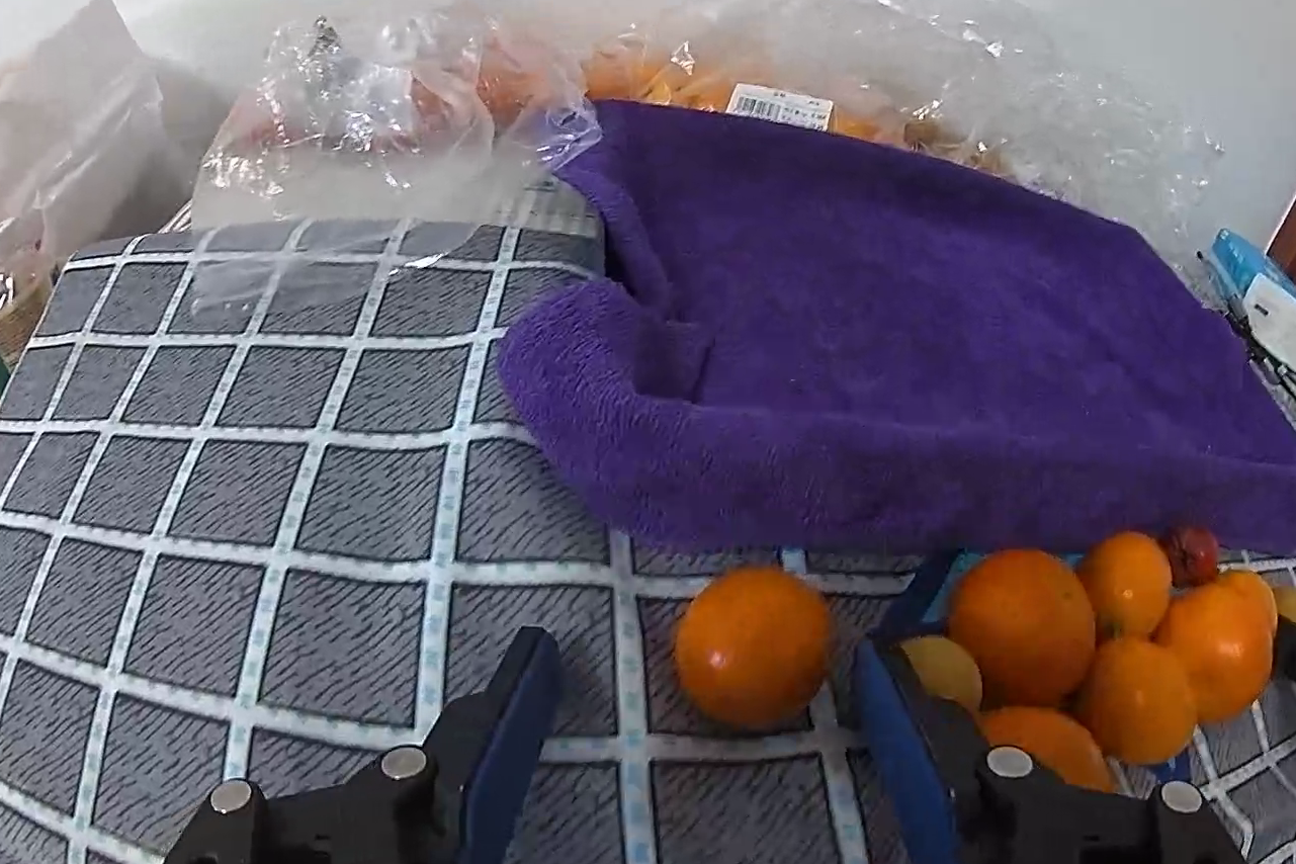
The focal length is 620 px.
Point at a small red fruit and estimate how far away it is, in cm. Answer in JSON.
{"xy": [1192, 555], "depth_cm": 16.1}
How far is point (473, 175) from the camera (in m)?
0.212
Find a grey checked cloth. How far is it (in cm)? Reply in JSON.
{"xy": [210, 540], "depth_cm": 11.9}
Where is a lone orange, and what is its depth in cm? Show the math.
Position in the image: (754, 646)
Endpoints: (715, 721), (790, 572)
Apparent size = sqrt((790 - 715)**2 + (721 - 572)**2) = 167 px
True size ~ 3.2 cm
Distance = focal length * true size / apparent size = 620 * 3.2 / 167 = 11.9 cm
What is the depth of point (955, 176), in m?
0.278
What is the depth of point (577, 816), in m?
0.102
